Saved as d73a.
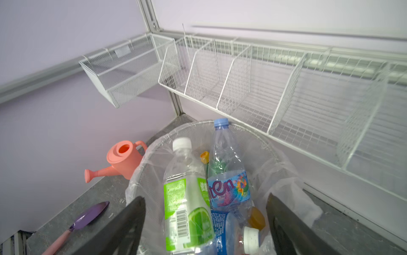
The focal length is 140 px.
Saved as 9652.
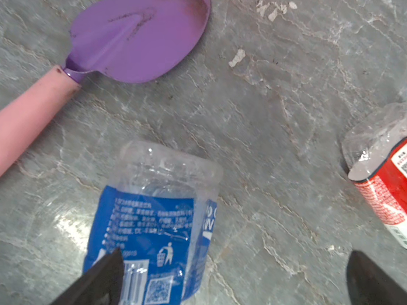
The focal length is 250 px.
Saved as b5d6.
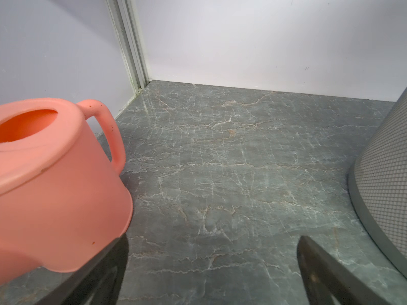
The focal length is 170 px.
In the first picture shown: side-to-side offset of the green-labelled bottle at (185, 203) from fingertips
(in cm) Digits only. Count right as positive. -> -2.8
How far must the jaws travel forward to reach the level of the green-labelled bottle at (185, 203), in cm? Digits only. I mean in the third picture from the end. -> 7.6
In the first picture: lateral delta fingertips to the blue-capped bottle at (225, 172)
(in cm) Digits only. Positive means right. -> 4.0
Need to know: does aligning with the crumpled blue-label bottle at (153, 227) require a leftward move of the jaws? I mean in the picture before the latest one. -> yes
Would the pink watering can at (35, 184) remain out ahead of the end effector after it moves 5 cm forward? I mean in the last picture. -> no
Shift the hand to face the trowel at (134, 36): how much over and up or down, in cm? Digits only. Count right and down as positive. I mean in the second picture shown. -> [-5.7, -6.5]
